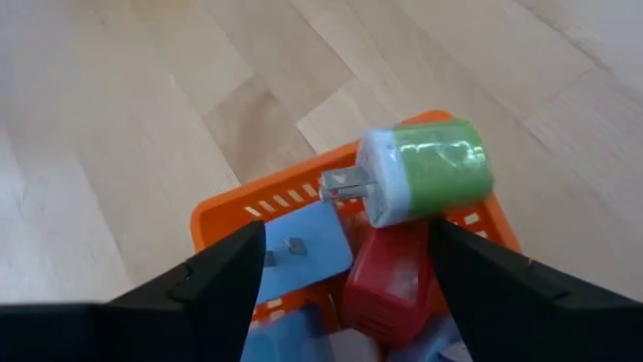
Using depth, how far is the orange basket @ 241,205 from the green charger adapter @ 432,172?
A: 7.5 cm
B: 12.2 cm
A: 7.5 cm
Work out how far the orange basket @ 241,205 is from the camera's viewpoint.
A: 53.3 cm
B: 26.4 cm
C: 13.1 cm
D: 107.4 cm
C: 13.1 cm
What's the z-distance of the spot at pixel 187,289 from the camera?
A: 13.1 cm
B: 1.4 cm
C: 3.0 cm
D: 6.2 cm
D: 6.2 cm
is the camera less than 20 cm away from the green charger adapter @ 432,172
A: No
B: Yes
B: Yes
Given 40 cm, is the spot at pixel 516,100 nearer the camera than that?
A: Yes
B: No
A: Yes
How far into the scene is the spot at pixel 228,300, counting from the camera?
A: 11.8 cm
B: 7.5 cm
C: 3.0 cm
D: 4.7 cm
B: 7.5 cm
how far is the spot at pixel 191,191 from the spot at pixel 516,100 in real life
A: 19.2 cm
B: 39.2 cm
A: 19.2 cm
